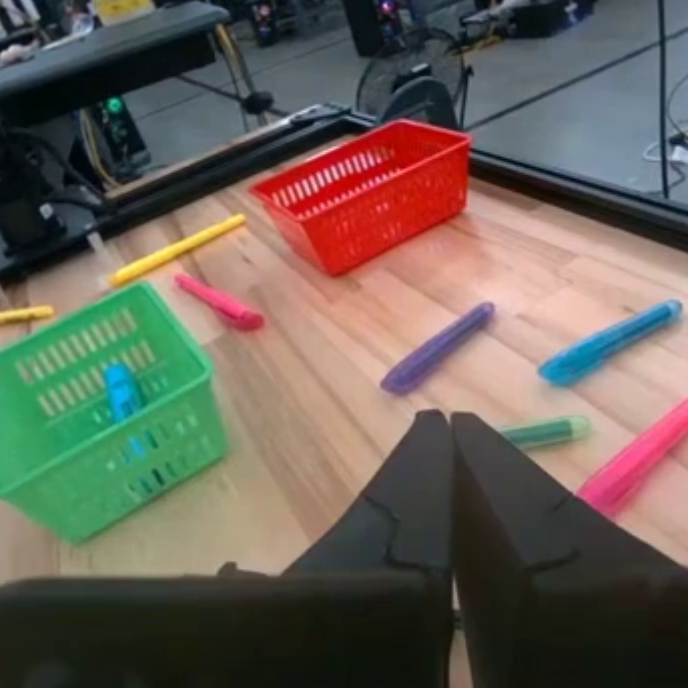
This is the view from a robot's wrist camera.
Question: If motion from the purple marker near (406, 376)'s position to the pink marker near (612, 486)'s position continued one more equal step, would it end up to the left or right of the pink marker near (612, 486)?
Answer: right

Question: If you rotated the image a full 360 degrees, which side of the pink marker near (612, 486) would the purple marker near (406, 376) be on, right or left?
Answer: left

